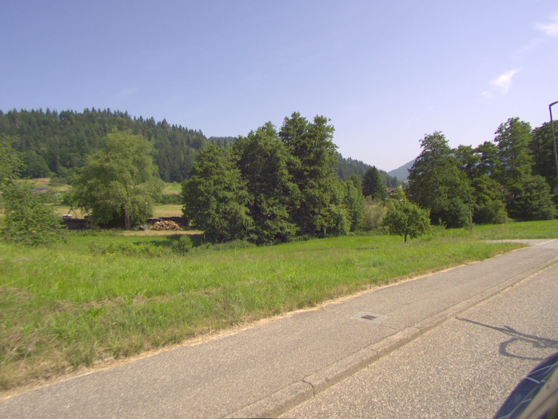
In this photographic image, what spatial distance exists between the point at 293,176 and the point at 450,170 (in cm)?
3144

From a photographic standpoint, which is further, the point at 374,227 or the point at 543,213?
the point at 543,213

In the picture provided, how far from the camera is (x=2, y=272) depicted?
433 centimetres

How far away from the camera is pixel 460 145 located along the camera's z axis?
7822 centimetres

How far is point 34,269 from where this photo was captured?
15.4ft

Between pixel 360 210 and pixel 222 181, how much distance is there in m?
23.3

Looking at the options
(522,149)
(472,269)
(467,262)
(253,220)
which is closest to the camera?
(472,269)

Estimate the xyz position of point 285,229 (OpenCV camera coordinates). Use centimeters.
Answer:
(83, 289, 5099)

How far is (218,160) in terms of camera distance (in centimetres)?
4820

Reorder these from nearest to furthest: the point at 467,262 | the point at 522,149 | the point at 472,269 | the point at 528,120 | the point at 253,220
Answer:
the point at 472,269
the point at 467,262
the point at 253,220
the point at 522,149
the point at 528,120

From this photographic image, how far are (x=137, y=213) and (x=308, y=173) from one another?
117 ft

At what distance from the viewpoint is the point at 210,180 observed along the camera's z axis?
46994mm

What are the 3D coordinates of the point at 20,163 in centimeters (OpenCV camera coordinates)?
(-2645, -453, 3370)

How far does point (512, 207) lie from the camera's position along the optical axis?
261 ft

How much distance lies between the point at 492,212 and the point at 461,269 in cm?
7048

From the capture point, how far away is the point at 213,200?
4752cm

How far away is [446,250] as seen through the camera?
1126 cm

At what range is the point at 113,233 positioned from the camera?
59.7 m

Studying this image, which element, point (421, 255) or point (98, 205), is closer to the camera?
point (421, 255)

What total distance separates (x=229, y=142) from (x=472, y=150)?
5491cm

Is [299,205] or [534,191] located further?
[534,191]

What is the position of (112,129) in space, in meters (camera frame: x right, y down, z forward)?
(-32.25, -14.89, 64.78)

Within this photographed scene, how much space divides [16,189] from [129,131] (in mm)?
31602
